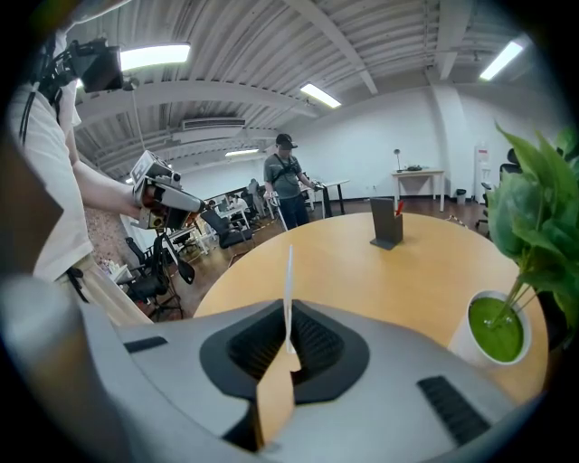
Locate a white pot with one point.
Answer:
(493, 336)

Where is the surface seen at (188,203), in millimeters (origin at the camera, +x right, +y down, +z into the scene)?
(-182, -47, 215)

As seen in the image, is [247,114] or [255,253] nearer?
[255,253]

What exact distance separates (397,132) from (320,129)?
6.788 feet

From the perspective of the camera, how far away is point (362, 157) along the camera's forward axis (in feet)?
10.143

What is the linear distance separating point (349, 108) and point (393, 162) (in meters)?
1.774

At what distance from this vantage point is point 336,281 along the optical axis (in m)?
0.335

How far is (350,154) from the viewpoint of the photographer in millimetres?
3243

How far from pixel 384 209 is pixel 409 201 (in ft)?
11.436

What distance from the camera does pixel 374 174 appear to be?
309.0 centimetres

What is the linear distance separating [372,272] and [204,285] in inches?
89.97

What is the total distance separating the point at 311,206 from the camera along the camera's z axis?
12.943ft

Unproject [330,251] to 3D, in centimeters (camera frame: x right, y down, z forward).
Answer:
(15.3, 8.1, 47.6)

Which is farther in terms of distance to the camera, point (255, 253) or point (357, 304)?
point (255, 253)

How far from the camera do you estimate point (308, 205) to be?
4.251m

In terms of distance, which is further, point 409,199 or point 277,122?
point 277,122

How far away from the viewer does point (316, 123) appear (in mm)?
3374

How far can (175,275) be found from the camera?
93.21 inches
